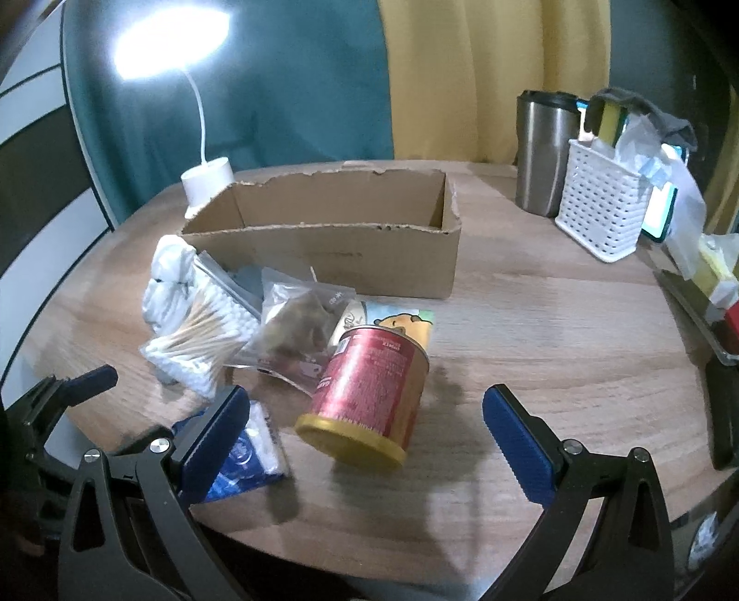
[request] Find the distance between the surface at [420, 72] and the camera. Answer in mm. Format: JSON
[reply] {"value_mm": 355}
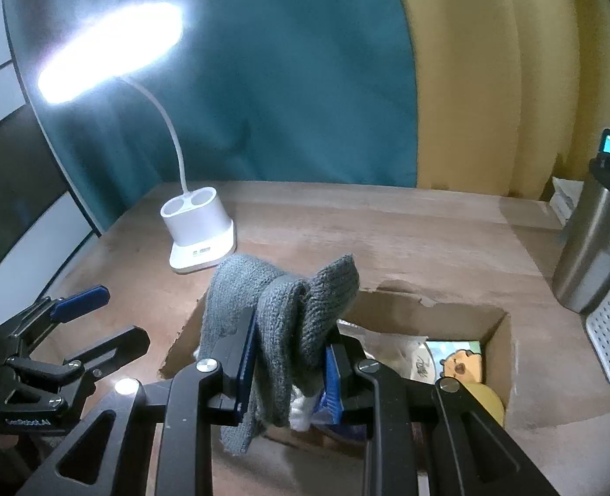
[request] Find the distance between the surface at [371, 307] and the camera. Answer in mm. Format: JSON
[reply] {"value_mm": 205}
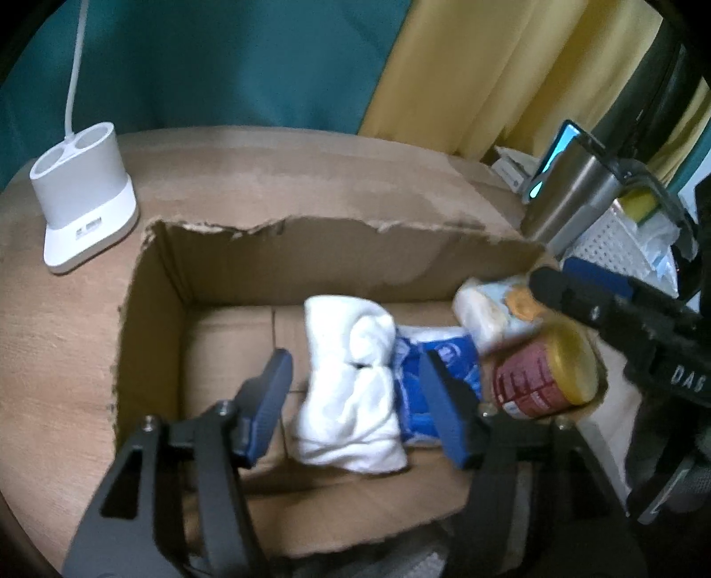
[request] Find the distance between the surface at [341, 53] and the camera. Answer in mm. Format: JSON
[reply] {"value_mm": 229}
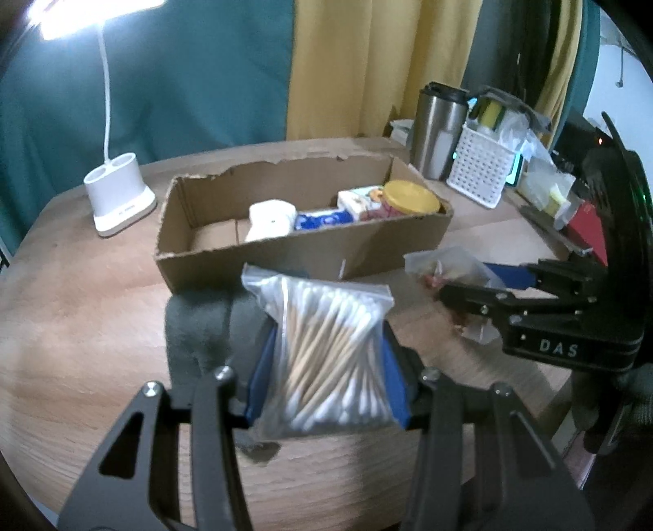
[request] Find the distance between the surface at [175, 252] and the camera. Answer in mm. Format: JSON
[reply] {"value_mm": 189}
